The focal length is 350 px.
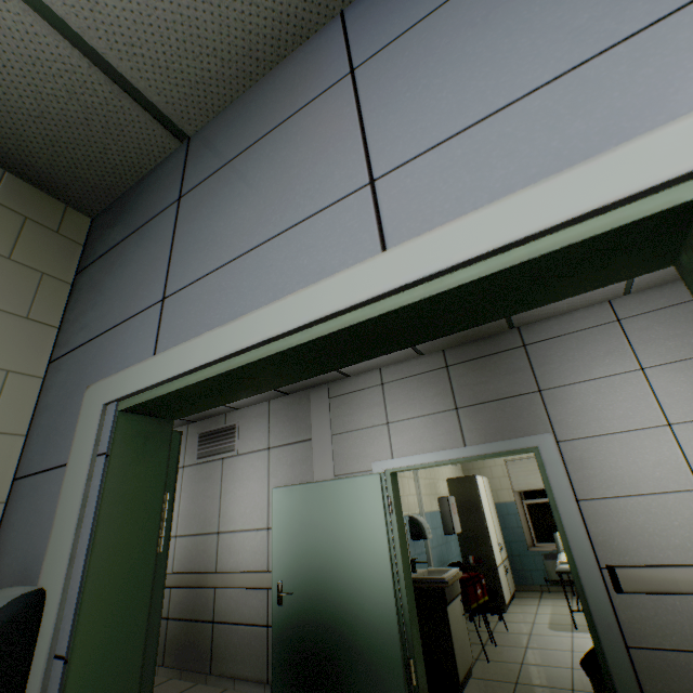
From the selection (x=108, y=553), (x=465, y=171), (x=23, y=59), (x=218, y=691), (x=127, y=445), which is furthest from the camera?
(x=218, y=691)

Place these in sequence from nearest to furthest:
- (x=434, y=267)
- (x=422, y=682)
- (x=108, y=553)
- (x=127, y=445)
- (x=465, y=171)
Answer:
(x=434, y=267) < (x=465, y=171) < (x=108, y=553) < (x=127, y=445) < (x=422, y=682)

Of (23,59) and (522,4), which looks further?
(23,59)

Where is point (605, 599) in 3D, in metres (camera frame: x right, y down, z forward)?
(1.98, 1.93, 2.64)

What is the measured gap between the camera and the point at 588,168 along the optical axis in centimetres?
57

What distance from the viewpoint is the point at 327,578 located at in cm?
365

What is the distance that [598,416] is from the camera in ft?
10.0

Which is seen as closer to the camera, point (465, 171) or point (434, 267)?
point (434, 267)

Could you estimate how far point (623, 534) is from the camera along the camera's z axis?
2732 millimetres

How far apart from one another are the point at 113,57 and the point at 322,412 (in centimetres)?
385

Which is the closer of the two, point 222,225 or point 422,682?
point 222,225

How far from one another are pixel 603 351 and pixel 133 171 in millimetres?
3841

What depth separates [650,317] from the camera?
10.2 feet

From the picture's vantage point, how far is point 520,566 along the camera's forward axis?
6973 mm

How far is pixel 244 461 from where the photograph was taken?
16.5 feet

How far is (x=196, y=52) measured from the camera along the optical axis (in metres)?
1.29

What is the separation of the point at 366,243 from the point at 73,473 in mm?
1154

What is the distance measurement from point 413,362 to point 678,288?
250 centimetres

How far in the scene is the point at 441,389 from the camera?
12.7 ft

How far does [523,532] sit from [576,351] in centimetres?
554

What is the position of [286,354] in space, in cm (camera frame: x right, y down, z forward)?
(-15, 2, 85)

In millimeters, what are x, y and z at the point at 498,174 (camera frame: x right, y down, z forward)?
(295, -332, 671)

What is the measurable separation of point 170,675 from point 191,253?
5.83 m
